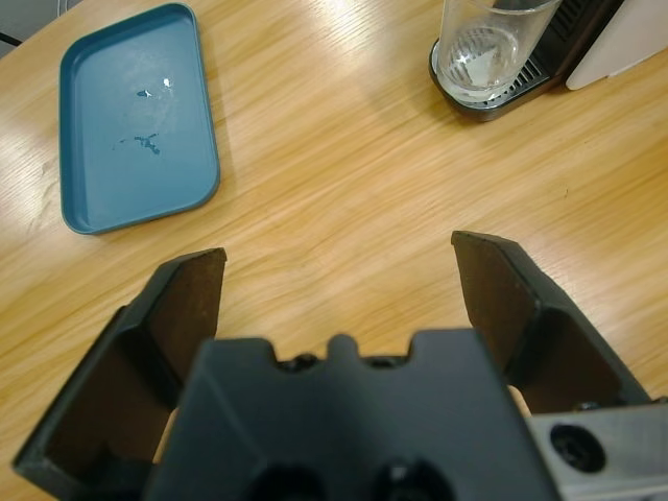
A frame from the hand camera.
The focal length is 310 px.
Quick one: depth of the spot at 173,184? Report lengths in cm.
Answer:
About 30.5 centimetres.
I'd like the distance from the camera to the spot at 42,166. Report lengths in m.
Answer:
About 0.331 metres.
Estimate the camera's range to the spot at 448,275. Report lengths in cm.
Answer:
About 26.0 centimetres.
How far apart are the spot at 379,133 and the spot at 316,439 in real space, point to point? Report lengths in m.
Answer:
About 0.289 metres.
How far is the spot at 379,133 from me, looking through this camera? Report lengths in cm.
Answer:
About 28.6 centimetres.
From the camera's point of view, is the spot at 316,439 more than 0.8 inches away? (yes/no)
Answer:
Yes.
